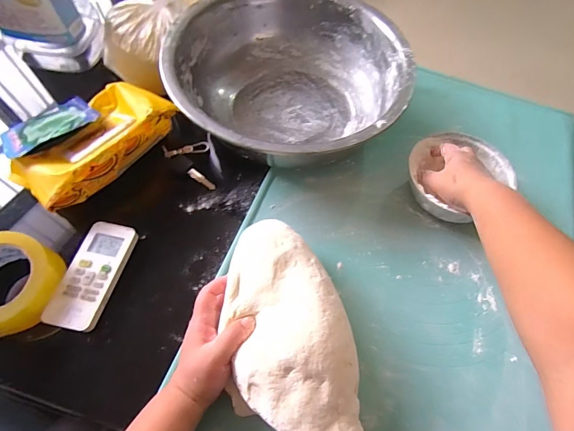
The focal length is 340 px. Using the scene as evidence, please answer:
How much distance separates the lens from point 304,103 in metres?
0.587

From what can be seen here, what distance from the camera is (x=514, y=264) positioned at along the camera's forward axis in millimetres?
277

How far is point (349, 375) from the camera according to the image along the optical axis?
1.017 ft

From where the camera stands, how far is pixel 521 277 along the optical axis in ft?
0.879

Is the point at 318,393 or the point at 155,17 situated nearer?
the point at 318,393

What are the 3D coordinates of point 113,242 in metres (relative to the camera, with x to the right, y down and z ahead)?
(-0.215, 0.037, 0.450)

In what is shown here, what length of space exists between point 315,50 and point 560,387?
604 millimetres

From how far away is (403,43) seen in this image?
1.659 ft

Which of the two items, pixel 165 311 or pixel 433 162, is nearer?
pixel 165 311

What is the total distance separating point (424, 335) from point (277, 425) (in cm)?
21.4

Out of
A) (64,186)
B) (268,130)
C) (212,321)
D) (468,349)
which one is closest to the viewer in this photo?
(212,321)

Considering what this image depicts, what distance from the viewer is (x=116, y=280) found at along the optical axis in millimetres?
431

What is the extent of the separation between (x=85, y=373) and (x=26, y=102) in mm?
2591

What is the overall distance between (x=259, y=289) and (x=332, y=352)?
9.4cm

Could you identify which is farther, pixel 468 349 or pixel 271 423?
pixel 468 349

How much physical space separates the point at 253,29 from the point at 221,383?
558 mm

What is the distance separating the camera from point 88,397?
0.385 meters

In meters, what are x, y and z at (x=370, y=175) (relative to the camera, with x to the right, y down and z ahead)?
(0.133, -0.062, 0.524)

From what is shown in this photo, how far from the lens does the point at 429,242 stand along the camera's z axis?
464 millimetres

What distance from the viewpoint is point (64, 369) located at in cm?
39.4

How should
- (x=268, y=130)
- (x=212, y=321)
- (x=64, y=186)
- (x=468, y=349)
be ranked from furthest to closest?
1. (x=268, y=130)
2. (x=64, y=186)
3. (x=468, y=349)
4. (x=212, y=321)

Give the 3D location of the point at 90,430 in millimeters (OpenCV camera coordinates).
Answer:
(-209, 233, 373)

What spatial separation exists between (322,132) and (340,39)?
0.180 meters
